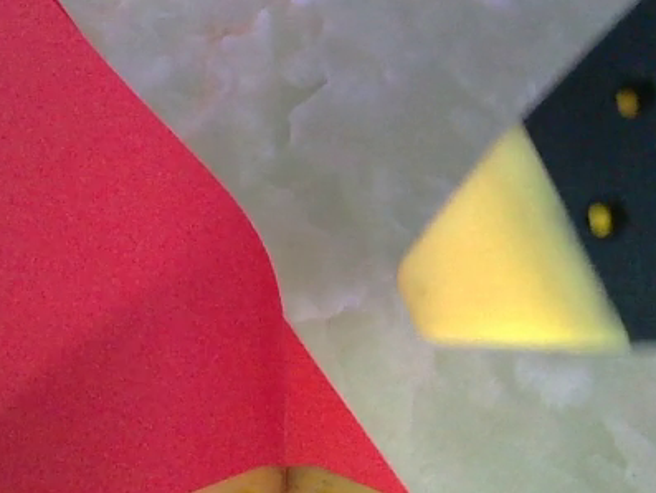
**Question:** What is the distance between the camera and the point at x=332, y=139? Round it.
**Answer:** 0.19 m

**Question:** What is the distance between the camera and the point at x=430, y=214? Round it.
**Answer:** 0.19 m

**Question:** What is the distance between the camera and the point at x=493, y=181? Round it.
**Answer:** 0.10 m

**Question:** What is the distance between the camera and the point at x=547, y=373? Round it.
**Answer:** 0.19 m

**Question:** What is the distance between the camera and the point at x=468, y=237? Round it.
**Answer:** 0.11 m

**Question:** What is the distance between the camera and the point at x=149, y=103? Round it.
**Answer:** 0.17 m

